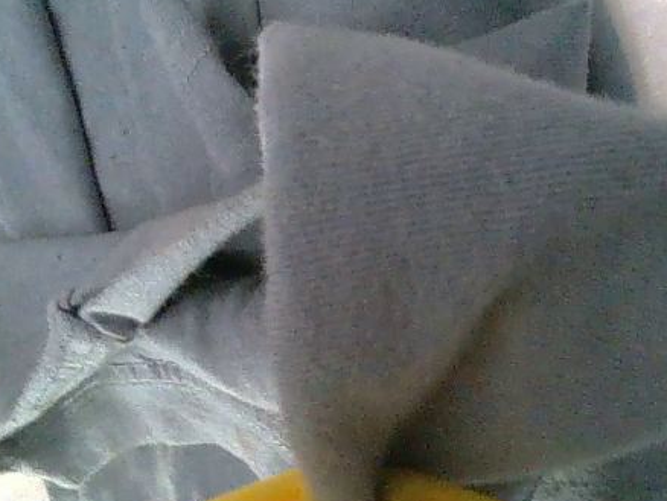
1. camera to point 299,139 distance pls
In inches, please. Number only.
2.6
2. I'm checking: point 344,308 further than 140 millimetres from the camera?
No
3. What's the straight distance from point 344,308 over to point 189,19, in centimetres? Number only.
10.7
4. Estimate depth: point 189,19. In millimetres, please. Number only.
147
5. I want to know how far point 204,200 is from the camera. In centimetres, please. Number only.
17.4
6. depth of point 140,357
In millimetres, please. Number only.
162
